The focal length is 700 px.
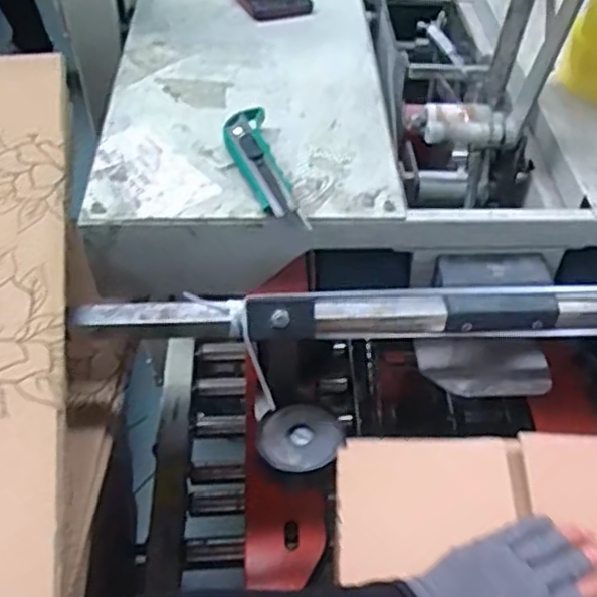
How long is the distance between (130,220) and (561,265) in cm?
37.6

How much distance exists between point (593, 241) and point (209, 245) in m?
0.336

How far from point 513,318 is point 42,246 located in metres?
0.383

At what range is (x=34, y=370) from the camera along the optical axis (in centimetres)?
47.9

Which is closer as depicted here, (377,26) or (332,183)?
(332,183)

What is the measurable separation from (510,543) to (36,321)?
37.6 cm

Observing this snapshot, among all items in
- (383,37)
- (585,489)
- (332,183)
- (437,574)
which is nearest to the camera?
(437,574)

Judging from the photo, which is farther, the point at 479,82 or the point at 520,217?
the point at 479,82

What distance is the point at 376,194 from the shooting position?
1.959 feet

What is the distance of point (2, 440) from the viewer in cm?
45.1

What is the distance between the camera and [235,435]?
0.960 m

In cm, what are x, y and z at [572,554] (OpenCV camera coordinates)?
(20.2, 18.8, 48.4)

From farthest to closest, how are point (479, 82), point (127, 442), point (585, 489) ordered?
point (127, 442), point (479, 82), point (585, 489)

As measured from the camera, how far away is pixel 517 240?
598mm

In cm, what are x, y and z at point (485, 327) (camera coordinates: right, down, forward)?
(15.9, 2.5, 57.6)

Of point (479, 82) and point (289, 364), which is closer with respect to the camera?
point (289, 364)

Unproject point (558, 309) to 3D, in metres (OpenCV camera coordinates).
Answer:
(0.221, 0.009, 0.573)

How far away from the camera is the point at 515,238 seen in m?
0.596

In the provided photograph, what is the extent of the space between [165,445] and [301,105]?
1.683 ft

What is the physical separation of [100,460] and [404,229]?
321 mm

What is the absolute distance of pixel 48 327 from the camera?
50.8 cm

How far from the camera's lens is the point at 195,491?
36.13 inches

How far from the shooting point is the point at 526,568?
1.537 ft
